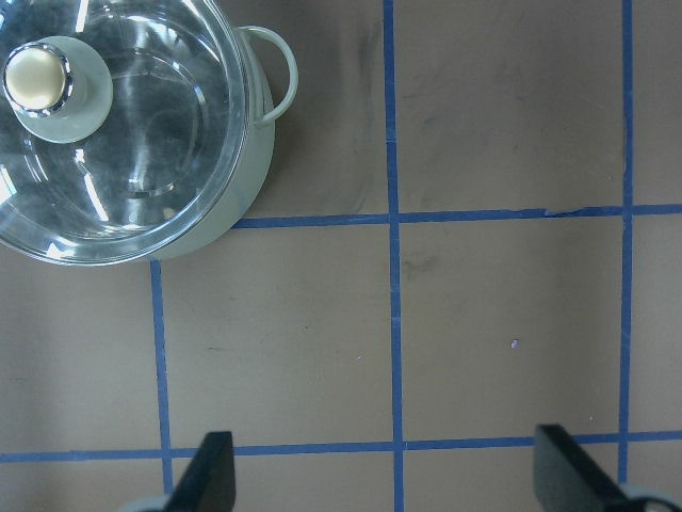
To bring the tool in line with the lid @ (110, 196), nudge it left.
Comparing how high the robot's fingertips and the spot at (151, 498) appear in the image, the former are higher.
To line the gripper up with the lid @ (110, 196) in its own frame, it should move 20.4cm to the left and 8.4cm up.
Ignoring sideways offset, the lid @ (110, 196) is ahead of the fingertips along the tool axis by 25.2cm.
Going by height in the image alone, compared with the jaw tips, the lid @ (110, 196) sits higher.
